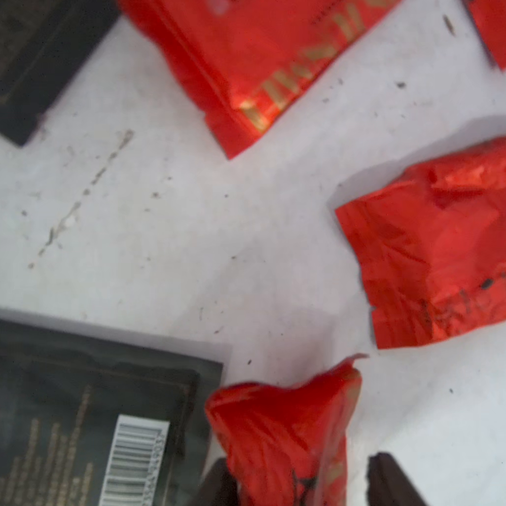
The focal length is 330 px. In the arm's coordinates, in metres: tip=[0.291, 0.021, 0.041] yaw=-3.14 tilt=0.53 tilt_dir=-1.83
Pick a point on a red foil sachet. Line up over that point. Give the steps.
Red foil sachet: pixel (285, 419)
Spot straight below the gripper: (303, 472)
Error right in the image ≈ -0.007 m
Error up in the image ≈ 0.019 m
Image right, in the arm's axes = (cos(yaw), sin(yaw)) = (cos(-3.14), sin(-3.14)) = (-1.000, -0.002)
Image up, in the arm's axes = (-sin(yaw), cos(yaw)) = (0.002, -1.000)
Move = error right * image right + error up * image up = -0.007 * (-1.000, -0.002) + 0.019 * (0.002, -1.000) = (0.007, -0.019) m
Goal = tip + move = (0.291, 0.021) + (0.007, -0.019) = (0.298, 0.002) m
Length of the move = sqrt(0.007^2 + (-0.019)^2) = 0.02025 m
Lined up before moving (within 0.02 m)? 0.02025 >= 0.02, so no
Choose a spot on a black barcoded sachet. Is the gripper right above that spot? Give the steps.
Black barcoded sachet: pixel (39, 446)
Spot straight below the gripper: (303, 472)
Error right in the image ≈ -0.083 m
Error up in the image ≈ 0.001 m
Image right, in the arm's axes = (cos(yaw), sin(yaw)) = (cos(-3.14), sin(-3.14)) = (-1.000, -0.002)
Image up, in the arm's axes = (-sin(yaw), cos(yaw)) = (0.002, -1.000)
Move = error right * image right + error up * image up = -0.083 * (-1.000, -0.002) + 0.001 * (0.002, -1.000) = (0.083, -0.001) m
Goal = tip + move = (0.291, 0.021) + (0.083, -0.001) = (0.374, 0.020) m
Length of the move = sqrt(0.083^2 + (-0.001)^2) = 0.083 m
Lined up (within 0.02 m)? 0.083 >= 0.02, so no
